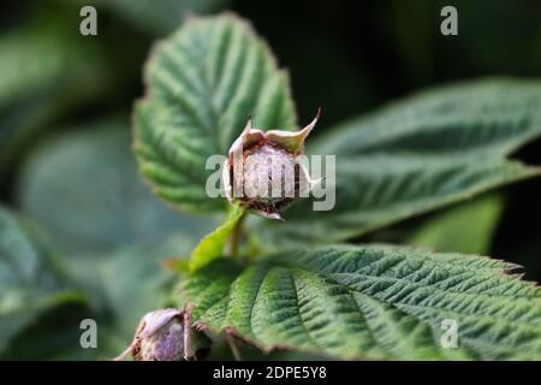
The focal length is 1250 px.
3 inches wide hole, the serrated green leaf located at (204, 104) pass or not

Yes.

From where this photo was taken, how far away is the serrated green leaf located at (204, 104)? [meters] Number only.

0.211

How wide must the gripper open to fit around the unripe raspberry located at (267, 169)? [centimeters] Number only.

1.2

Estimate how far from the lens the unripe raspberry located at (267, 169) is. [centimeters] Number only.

17.1

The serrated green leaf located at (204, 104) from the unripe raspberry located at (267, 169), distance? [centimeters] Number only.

4.3

